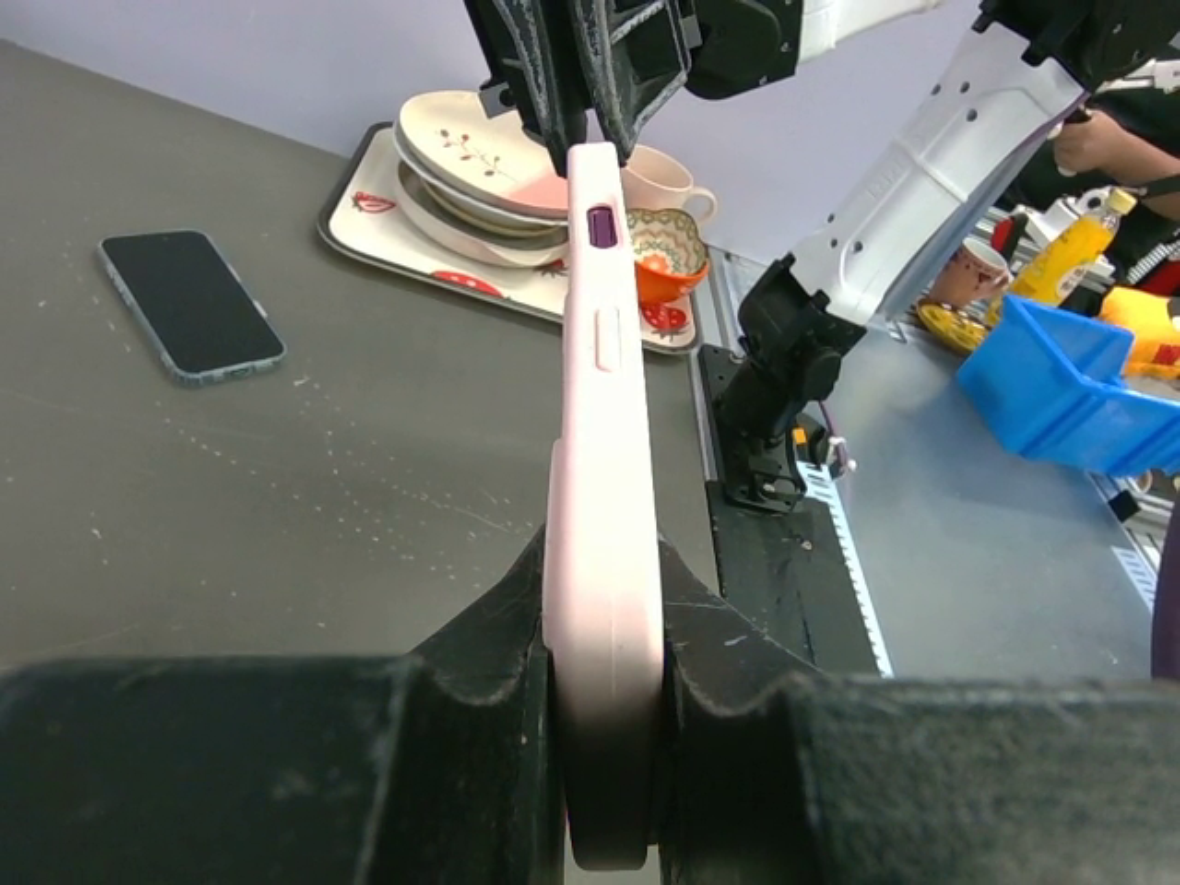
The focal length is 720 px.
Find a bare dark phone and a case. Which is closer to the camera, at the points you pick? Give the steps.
Bare dark phone: at (190, 303), depth ~ 49.3 cm
Case: at (600, 369), depth ~ 10.5 cm
Depths: 10.5 < 49.3
Closer: case
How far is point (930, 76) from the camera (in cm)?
75.3
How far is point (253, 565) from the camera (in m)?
0.392
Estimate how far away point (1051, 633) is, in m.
0.603
